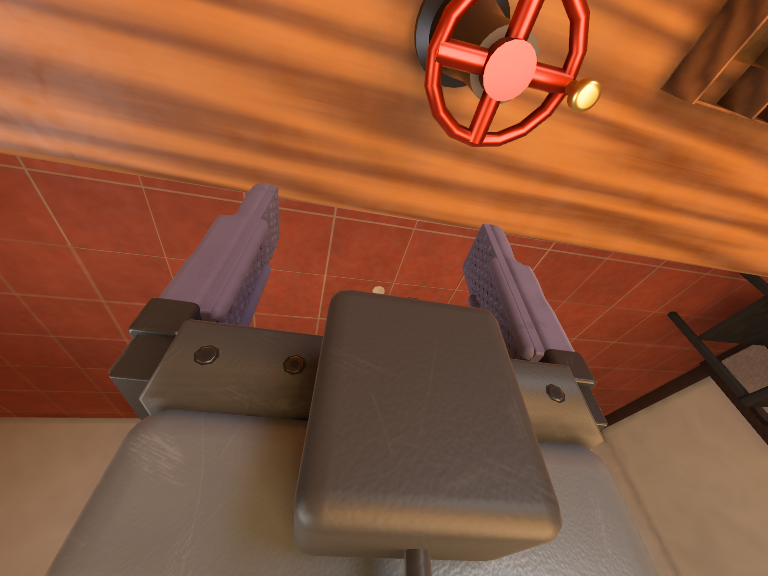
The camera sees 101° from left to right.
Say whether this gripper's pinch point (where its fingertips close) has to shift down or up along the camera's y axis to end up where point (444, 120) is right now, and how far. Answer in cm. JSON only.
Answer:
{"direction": "up", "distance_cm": 10.0}

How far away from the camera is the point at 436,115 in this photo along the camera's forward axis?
0.24 m

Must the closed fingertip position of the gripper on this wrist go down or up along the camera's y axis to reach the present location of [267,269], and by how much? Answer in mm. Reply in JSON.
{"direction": "down", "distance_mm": 20}

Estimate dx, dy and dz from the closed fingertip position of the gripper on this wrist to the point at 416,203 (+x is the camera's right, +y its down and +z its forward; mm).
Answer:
(49, -92, 298)

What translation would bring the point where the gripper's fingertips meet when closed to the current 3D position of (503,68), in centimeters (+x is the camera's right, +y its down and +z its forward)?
(8.3, -12.0, 6.0)

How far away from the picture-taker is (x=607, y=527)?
2.21 inches

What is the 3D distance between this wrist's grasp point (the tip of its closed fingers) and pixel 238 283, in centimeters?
7.7

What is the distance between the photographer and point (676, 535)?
2.87m

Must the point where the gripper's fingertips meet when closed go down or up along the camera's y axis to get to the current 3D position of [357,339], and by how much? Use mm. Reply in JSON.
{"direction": "down", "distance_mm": 36}

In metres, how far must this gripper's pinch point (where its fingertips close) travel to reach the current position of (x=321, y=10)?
0.27

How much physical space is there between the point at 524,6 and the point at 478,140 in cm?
8.1

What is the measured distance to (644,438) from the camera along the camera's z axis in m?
3.22

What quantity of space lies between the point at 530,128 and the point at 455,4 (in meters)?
0.10

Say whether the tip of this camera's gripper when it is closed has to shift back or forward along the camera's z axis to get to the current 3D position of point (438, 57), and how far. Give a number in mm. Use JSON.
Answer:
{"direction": "forward", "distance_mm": 57}

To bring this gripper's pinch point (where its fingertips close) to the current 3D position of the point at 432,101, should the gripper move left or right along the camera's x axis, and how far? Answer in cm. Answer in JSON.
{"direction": "right", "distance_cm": 3.8}

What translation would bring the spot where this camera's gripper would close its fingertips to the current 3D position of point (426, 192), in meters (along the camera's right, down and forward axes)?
(0.061, -0.104, 0.286)

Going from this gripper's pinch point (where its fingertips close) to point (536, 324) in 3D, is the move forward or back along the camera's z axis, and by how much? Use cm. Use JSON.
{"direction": "back", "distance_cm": 4.9}

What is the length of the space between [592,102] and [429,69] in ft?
0.37

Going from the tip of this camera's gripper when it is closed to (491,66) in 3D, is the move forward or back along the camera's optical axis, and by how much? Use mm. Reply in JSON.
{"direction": "forward", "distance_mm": 59}

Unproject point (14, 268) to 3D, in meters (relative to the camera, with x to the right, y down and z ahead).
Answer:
(-1.653, -0.087, 1.427)
